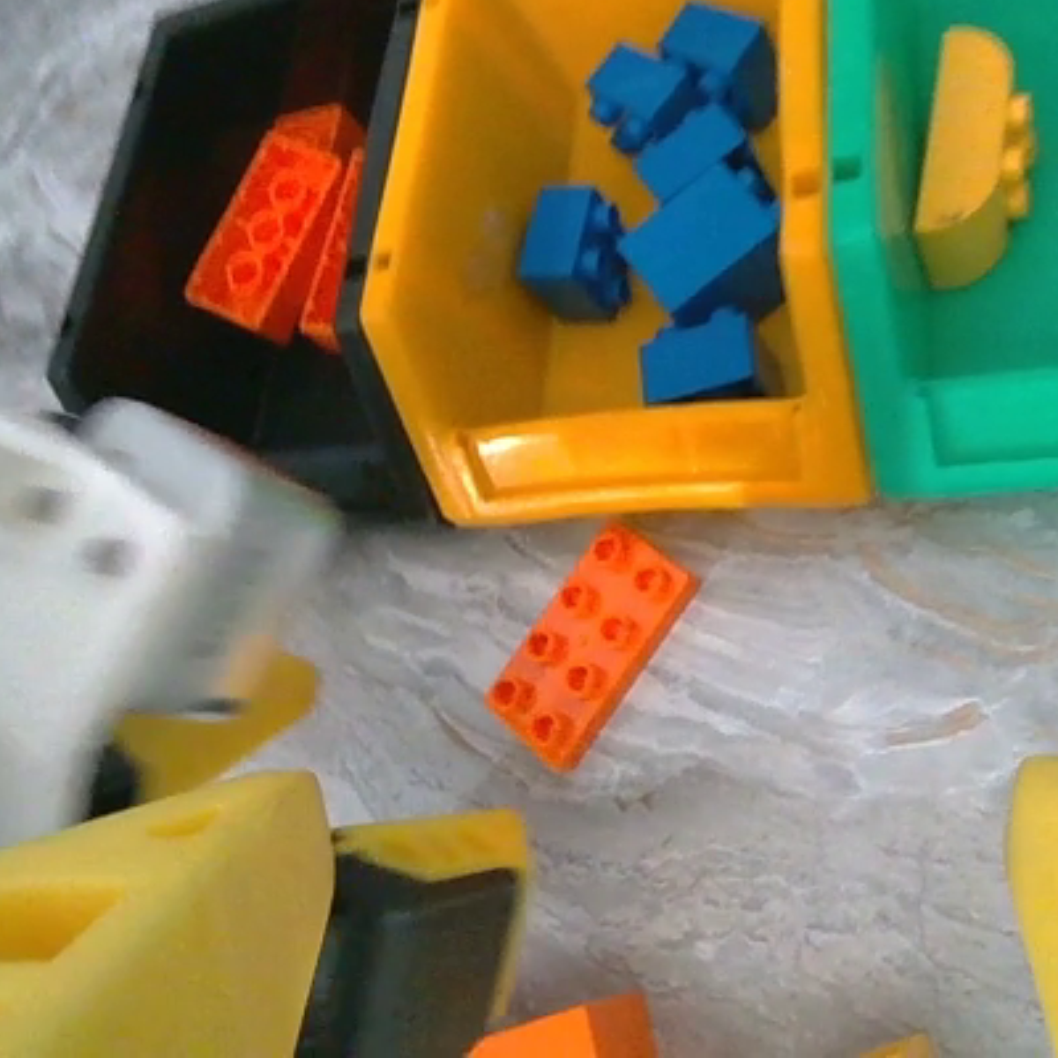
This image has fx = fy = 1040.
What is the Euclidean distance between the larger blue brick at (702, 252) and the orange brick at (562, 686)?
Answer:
about 12.5 cm
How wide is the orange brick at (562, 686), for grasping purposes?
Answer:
about 3.2 cm
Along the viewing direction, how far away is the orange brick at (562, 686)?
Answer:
about 28.2 cm
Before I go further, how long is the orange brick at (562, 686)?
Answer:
about 6.2 cm
